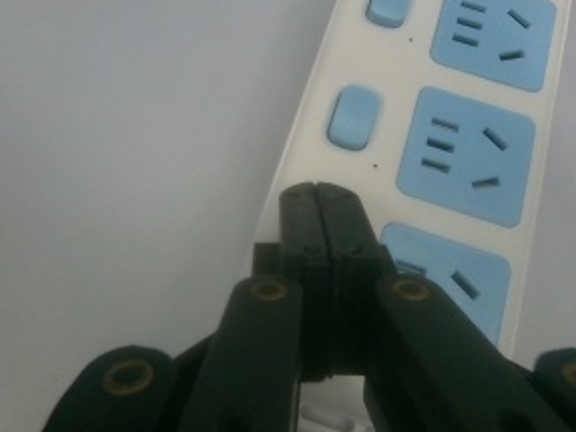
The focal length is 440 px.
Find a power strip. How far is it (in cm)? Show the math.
Location: (422, 121)
Opposite edges: (299, 111), (546, 153)
Size in pixels = sqrt((546 - 299)^2 + (153 - 111)^2) = 251 px
Real size: about 7.1 cm
Distance from the camera = focal length * real size / size in pixels = 440 * 7.1 / 251 = 12.4 cm
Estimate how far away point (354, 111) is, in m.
0.123
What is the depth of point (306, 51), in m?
0.164
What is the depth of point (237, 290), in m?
0.072
